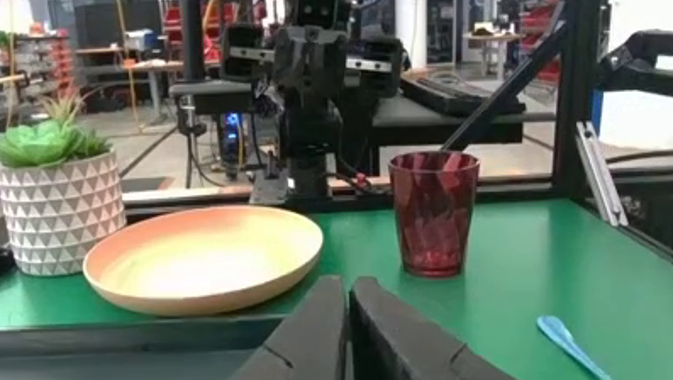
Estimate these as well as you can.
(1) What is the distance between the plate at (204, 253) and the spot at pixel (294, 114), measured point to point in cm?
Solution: 21.2 cm
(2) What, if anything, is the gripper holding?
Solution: Nothing
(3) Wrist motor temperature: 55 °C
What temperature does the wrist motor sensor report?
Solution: 55 °C
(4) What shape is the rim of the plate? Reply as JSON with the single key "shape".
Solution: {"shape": "round"}
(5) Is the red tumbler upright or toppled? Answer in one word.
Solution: Upright
